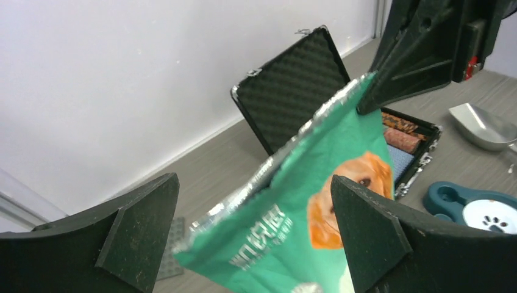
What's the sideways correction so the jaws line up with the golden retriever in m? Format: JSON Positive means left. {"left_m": -0.106}
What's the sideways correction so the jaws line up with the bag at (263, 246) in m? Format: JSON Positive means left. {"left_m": -0.007}
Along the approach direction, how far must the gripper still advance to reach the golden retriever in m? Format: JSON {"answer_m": 0.063}
